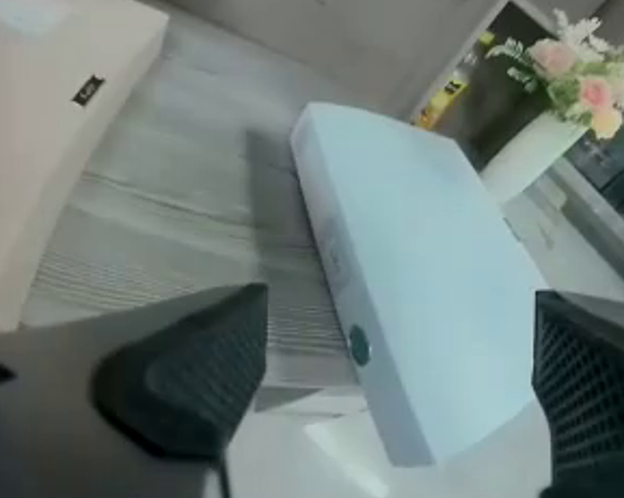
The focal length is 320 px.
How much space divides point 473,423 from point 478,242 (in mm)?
172

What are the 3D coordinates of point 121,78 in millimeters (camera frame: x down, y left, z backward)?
(-134, 176, -256)

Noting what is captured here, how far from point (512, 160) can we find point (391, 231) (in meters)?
0.307

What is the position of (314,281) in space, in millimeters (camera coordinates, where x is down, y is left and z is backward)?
(27, -2, -289)

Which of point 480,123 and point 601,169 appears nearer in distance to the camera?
point 480,123

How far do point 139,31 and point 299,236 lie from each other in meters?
0.252

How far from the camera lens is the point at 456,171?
14.31 inches

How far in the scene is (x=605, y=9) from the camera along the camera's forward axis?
0.296m

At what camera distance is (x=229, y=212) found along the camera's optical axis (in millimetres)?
292

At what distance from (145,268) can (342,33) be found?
42.3 cm

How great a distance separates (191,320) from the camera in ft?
0.246

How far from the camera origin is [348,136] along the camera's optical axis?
30.8 centimetres

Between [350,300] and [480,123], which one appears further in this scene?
[480,123]

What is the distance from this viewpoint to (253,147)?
34.1 centimetres

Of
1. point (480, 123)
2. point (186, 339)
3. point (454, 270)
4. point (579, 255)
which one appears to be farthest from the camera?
point (579, 255)

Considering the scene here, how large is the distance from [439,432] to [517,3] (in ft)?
1.411

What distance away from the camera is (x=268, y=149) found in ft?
1.150

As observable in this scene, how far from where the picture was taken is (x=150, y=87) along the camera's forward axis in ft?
1.045

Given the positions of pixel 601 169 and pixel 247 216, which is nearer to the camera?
pixel 247 216

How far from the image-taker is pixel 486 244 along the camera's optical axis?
0.303m

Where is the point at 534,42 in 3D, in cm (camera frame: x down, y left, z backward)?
(-29.5, -32.5, -33.7)

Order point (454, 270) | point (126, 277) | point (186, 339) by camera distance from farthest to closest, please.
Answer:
point (454, 270), point (126, 277), point (186, 339)

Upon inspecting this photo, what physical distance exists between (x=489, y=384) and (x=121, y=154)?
337mm
